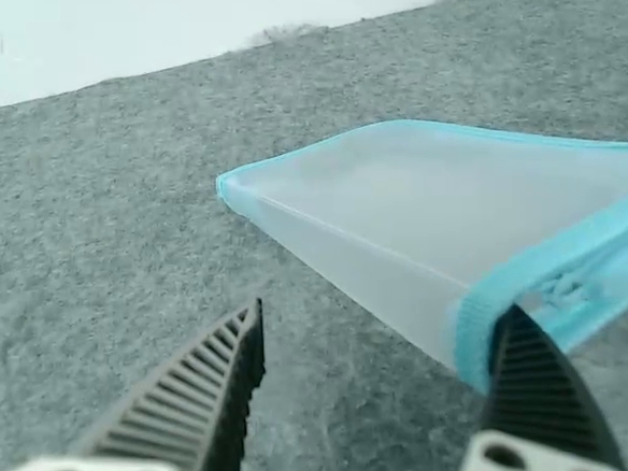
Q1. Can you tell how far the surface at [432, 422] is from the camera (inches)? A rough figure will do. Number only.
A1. 8

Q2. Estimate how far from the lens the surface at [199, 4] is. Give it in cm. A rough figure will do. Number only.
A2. 41

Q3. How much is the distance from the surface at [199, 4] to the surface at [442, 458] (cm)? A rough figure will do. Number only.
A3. 38

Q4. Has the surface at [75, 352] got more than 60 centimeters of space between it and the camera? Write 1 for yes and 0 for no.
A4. 0

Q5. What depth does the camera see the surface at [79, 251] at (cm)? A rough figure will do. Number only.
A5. 30

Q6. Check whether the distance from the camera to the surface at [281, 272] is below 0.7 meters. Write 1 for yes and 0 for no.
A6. 1

